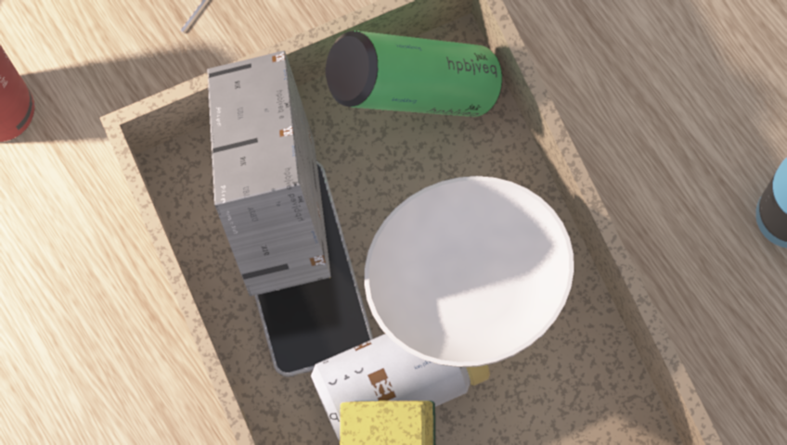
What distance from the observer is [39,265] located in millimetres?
1352

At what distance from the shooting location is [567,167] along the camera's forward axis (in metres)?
1.290

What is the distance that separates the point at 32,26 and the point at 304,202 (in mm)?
327

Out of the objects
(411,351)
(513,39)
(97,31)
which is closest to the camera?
(411,351)

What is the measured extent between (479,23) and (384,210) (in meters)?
0.163

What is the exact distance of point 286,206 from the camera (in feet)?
3.954

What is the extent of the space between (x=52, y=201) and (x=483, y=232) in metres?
0.329

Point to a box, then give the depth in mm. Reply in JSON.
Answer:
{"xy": [266, 174], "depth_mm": 1208}

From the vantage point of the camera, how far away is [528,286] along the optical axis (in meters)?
1.271

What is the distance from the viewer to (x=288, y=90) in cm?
127.1

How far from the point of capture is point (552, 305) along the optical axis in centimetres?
124.3

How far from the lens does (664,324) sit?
133.1 cm

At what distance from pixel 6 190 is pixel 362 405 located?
13.36 inches

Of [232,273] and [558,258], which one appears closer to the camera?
[558,258]

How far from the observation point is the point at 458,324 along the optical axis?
126.8 centimetres

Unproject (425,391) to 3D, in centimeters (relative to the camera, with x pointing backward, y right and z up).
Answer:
(-126.6, 2.2, -11.8)

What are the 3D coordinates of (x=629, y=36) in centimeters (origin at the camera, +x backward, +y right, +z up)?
(-139.2, 18.1, 14.2)

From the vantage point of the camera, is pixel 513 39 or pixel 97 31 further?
pixel 97 31

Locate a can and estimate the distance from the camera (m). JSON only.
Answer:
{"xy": [412, 74], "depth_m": 1.270}
